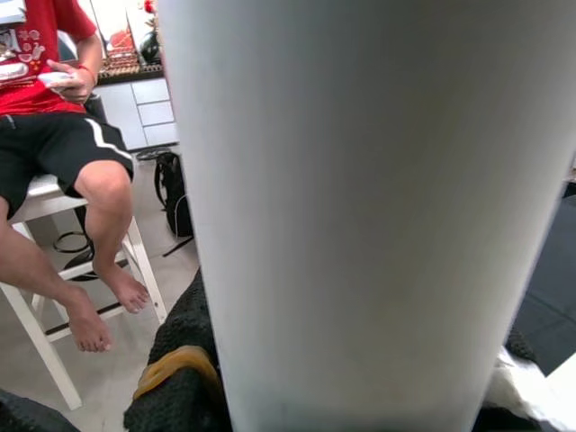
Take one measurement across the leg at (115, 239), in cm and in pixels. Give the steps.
Real span ≈ 43.0 cm
Edge pixels: (96, 161), (133, 313)
Span in pixels = √((133 − 96)² + (313 − 161)²) = 156 px
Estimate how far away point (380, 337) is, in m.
0.057
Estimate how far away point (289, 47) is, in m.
0.046
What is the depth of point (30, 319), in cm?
88.6
